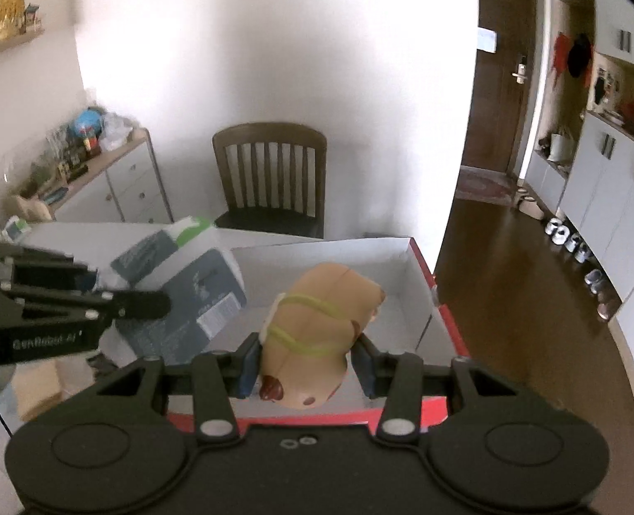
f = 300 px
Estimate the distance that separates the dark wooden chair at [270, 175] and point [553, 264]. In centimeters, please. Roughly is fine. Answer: 182
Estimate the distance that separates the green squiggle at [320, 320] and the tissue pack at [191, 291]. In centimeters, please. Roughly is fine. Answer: 11
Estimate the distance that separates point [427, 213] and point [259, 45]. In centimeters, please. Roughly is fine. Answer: 93
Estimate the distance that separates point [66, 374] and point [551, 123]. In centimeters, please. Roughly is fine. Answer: 319
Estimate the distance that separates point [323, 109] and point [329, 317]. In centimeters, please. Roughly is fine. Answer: 105
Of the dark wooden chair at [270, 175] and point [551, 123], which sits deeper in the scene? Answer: point [551, 123]
